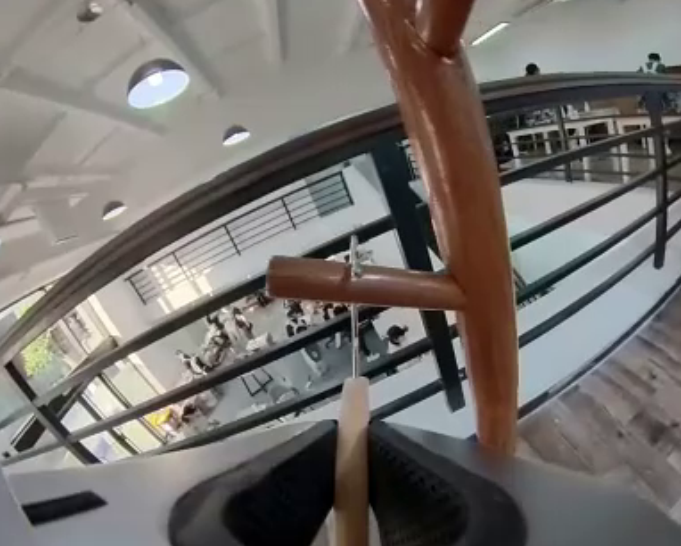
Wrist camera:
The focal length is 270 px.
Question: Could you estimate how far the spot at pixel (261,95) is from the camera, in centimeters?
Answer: About 487.4 cm.

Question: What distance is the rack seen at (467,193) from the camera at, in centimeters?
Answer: 9.8 cm from the camera.

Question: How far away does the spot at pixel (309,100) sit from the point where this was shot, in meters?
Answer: Approximately 5.215 m.

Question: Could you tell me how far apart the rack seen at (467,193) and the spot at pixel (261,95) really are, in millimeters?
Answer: I'd say 6181 mm.

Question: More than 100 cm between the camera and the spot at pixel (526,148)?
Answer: Yes

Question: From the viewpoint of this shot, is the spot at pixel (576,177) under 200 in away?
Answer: Yes

